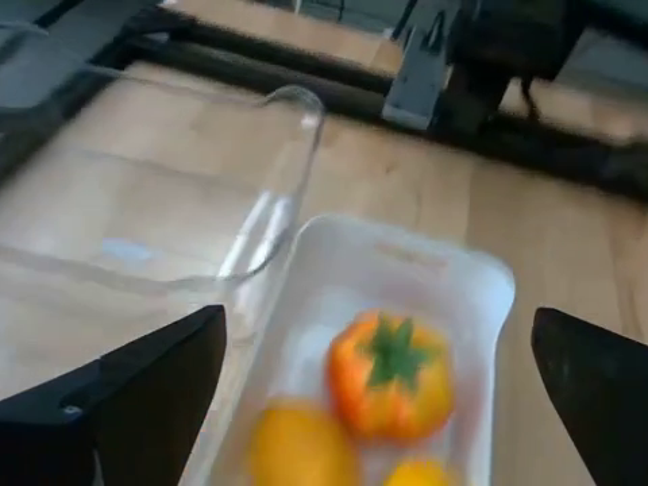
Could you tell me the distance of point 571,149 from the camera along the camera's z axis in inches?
17.24

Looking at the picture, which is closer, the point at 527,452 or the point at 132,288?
the point at 527,452

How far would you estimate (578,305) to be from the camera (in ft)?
1.170

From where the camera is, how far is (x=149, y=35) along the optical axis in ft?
1.606

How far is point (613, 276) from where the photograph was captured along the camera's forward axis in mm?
380

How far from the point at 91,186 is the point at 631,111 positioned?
617mm

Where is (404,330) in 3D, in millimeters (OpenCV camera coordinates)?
(48, 52, 256)

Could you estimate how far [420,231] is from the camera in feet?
1.269

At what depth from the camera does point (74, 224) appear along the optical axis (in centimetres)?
35.2

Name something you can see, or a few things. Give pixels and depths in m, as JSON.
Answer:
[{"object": "green stalk", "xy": [390, 374], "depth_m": 0.242}]

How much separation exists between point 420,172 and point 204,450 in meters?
0.307

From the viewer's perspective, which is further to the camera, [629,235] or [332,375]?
[629,235]

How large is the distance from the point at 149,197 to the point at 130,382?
335 millimetres

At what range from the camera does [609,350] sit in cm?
7.8

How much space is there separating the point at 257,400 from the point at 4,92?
1.123 feet

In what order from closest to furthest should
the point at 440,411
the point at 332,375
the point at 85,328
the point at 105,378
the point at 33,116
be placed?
the point at 105,378 → the point at 440,411 → the point at 332,375 → the point at 85,328 → the point at 33,116

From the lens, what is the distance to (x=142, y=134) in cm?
42.0

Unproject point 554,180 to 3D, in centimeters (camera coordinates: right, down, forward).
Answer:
(24.1, -6.6, 44.6)
